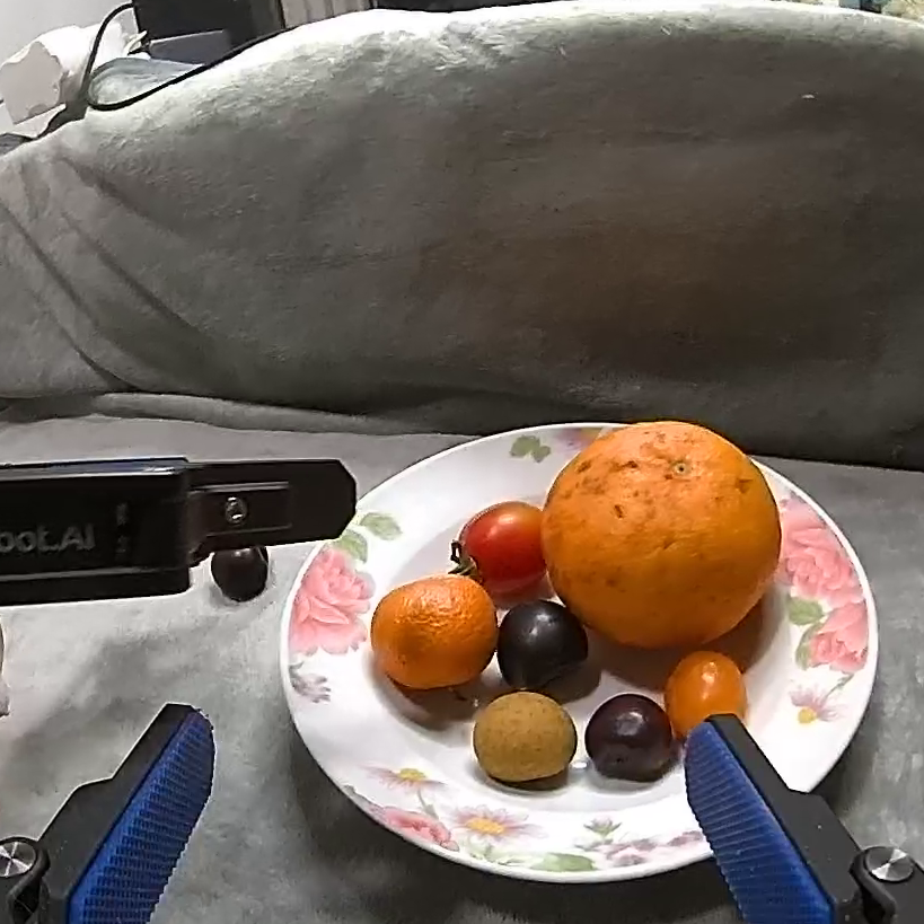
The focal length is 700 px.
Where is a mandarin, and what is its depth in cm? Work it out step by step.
Position in the image: (434, 631)
Edge pixels: (370, 643), (497, 623)
Span in pixels = √((497 − 370)² + (643 − 623)²) = 129 px
Actual span ≈ 3.7 cm
Distance = focal length × actual span / span in pixels = 700 × 3.7 / 129 = 20.1 cm
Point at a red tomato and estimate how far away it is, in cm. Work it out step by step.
Position in the image: (508, 550)
Edge pixels: (497, 503), (504, 594)
Span in pixels = √((504 − 497)² + (594 − 503)²) = 91 px
Actual span ≈ 3.1 cm
Distance = focal length × actual span / span in pixels = 700 × 3.1 / 91 = 23.8 cm
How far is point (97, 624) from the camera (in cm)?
26.8
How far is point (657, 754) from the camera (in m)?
0.171
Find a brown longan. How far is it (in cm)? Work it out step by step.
Position in the image: (525, 738)
Edge pixels: (472, 740), (575, 740)
Span in pixels = 575 − 472 = 103 px
Actual span ≈ 2.8 cm
Distance = focal length × actual span / span in pixels = 700 × 2.8 / 103 = 19.0 cm
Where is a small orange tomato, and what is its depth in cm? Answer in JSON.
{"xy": [707, 693], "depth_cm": 17.3}
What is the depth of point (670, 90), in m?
0.205
